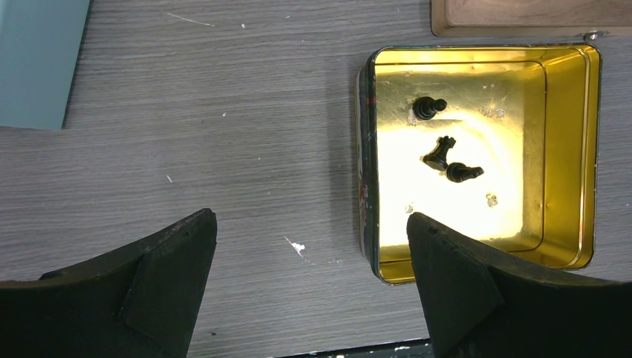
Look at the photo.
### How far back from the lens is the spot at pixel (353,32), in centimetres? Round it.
The depth is 27 cm.

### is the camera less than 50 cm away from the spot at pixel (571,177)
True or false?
true

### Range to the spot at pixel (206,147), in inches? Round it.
Around 10 in.

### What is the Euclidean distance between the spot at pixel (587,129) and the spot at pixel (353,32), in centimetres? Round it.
Around 19 cm, point to point.

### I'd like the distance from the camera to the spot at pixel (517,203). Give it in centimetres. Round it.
Roughly 29 cm.

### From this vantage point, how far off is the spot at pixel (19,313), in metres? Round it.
Roughly 0.05 m from the viewpoint.

